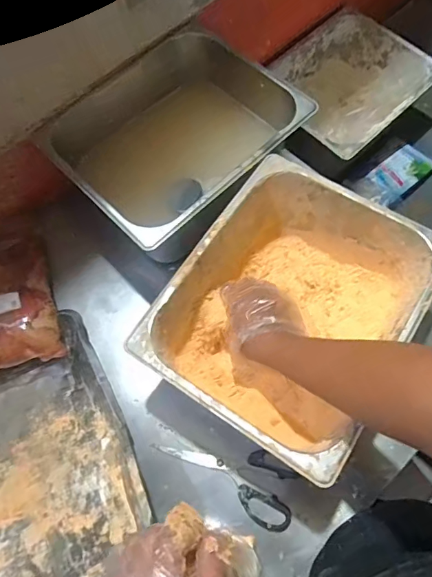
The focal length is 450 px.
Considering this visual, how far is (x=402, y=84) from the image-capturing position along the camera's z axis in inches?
36.58

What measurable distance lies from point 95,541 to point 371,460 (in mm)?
348

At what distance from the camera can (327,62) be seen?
1066mm

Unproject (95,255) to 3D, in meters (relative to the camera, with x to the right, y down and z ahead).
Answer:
(-0.193, -0.054, 0.720)

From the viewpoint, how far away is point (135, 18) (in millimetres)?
636

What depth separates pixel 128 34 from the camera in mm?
641

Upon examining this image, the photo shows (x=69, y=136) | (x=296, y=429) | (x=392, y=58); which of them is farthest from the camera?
(x=392, y=58)

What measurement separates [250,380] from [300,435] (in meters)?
0.10

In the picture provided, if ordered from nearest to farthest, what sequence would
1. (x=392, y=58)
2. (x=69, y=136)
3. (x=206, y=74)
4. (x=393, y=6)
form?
(x=69, y=136) → (x=206, y=74) → (x=392, y=58) → (x=393, y=6)

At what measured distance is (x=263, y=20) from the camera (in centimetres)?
85.7

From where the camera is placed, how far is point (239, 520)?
56.2cm

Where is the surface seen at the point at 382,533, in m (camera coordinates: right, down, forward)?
(0.182, 0.268, 0.490)

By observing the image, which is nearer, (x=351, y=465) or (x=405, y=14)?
(x=351, y=465)

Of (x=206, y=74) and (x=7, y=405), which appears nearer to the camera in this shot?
(x=7, y=405)

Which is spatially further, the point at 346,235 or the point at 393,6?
the point at 393,6

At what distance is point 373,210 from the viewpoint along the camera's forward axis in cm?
55.9

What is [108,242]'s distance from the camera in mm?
726

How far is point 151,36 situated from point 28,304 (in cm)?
42.9

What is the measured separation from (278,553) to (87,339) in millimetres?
369

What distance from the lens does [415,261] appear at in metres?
0.56

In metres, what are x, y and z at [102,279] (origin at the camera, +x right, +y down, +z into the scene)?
(-0.179, -0.014, 0.705)

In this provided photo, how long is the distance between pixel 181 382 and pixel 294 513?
0.23 m

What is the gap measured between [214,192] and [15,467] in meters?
0.44
